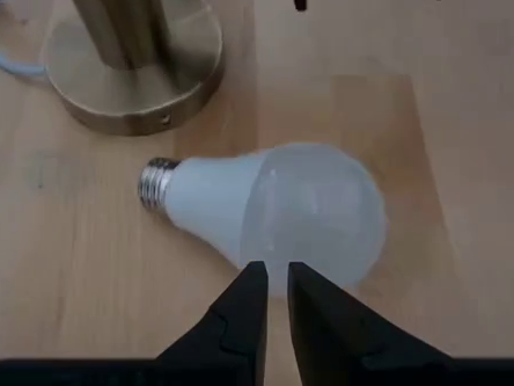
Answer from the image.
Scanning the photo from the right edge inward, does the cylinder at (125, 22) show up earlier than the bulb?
No

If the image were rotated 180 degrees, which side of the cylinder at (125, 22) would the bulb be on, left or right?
Left

